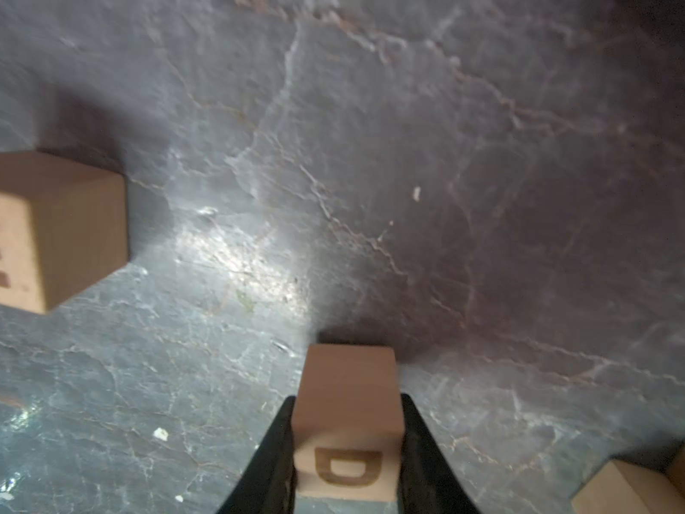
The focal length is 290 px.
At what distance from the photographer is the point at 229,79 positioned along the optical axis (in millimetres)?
77

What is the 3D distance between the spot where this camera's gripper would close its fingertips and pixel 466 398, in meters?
0.050

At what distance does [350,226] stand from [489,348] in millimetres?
64

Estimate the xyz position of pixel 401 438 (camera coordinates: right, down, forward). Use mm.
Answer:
(16, 45, 78)

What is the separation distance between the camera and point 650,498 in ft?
0.348

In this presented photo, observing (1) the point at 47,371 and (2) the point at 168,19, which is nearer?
(2) the point at 168,19

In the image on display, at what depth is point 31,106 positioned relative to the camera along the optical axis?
83 mm

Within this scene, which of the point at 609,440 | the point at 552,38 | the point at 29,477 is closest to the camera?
the point at 552,38

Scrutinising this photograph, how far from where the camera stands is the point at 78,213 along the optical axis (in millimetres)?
76

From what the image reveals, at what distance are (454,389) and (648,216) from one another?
0.079m

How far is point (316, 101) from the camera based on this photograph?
0.077 m

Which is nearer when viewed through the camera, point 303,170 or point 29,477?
point 303,170

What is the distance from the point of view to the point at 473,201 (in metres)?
0.084

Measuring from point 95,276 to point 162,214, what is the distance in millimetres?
25

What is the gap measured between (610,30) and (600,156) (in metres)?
0.027

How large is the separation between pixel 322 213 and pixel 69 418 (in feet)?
0.492

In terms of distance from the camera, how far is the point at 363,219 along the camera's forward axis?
3.49 inches

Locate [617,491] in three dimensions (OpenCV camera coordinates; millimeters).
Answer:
(106, 84, 113)

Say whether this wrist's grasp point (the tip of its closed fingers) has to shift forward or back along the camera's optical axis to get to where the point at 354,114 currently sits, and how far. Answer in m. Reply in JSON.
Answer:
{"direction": "back", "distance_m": 0.018}

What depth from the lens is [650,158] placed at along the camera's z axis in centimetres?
7.7

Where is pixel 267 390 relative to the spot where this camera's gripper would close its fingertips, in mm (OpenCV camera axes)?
(-31, 1, 21)

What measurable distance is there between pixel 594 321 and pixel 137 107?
155mm

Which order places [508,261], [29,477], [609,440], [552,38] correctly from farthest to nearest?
1. [29,477]
2. [609,440]
3. [508,261]
4. [552,38]

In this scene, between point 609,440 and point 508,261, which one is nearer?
point 508,261

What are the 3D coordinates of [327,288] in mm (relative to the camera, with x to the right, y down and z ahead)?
(-5, 10, 98)

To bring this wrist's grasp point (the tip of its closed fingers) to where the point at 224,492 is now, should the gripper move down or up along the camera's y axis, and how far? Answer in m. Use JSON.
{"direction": "down", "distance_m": 0.060}

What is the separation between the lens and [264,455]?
0.231 feet
